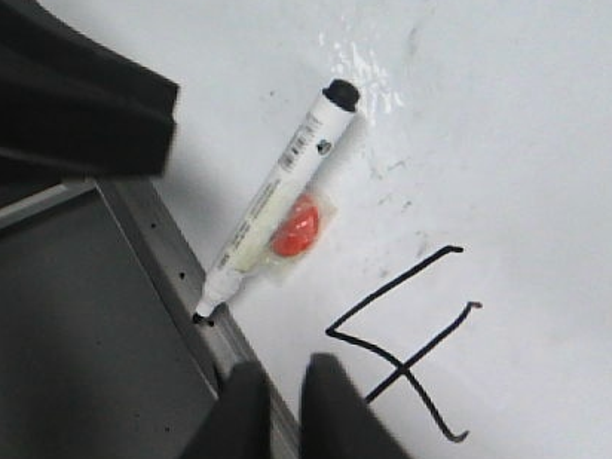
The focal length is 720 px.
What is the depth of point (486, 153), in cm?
27.1
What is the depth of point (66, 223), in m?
1.391
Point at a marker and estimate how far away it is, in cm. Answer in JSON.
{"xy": [330, 118], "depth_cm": 27.8}
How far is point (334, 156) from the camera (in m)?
0.312
